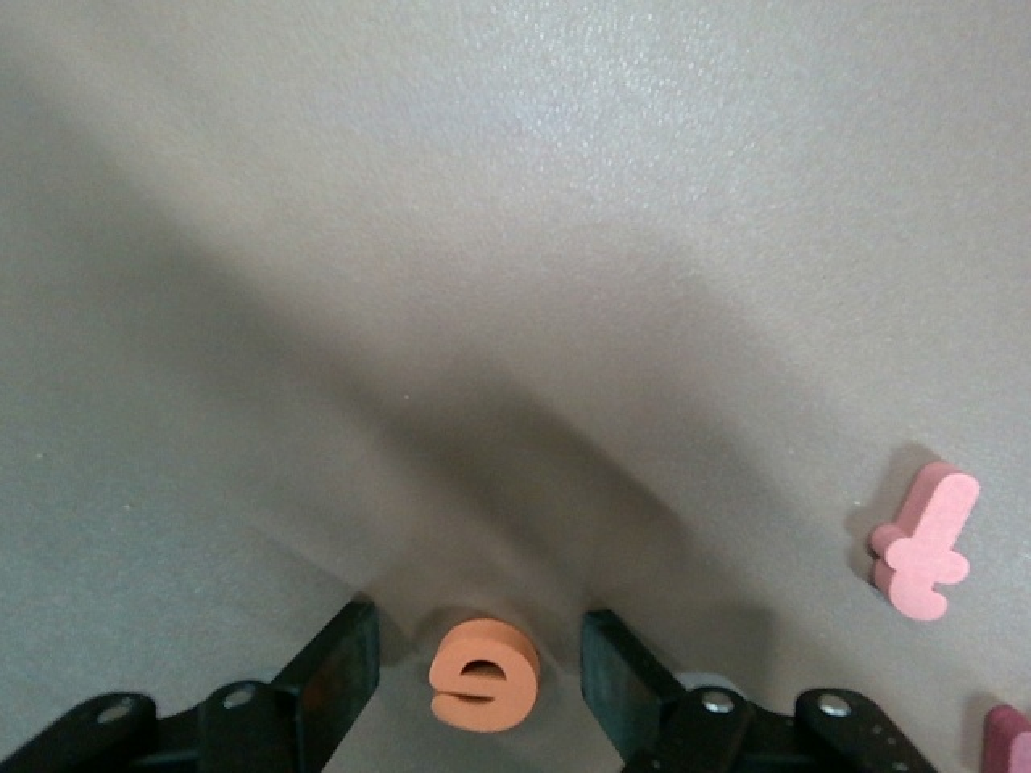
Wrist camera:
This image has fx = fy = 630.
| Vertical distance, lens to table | 0.129 m. |
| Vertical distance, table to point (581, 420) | 0.000 m. |
